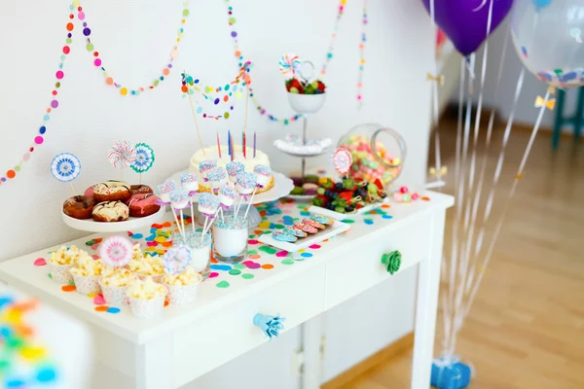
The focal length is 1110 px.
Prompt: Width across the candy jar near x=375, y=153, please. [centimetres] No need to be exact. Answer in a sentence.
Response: The physical width of the candy jar near x=375, y=153 comes out to 18 cm.

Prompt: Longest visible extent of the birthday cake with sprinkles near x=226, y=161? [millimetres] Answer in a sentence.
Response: In real life, the birthday cake with sprinkles near x=226, y=161 is about 192 mm long.

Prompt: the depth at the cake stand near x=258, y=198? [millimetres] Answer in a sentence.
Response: The cake stand near x=258, y=198 has a depth from the camera of 2620 mm.

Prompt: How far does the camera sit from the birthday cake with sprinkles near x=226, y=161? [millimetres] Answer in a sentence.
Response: The distance from the camera to the birthday cake with sprinkles near x=226, y=161 is 2663 mm.

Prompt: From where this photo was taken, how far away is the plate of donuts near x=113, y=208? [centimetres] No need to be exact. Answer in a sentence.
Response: The distance between the lens and the plate of donuts near x=113, y=208 is 241 cm.

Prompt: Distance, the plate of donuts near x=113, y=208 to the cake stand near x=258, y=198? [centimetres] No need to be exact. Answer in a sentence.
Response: The distance separating the plate of donuts near x=113, y=208 and the cake stand near x=258, y=198 is roughly 37 cm.

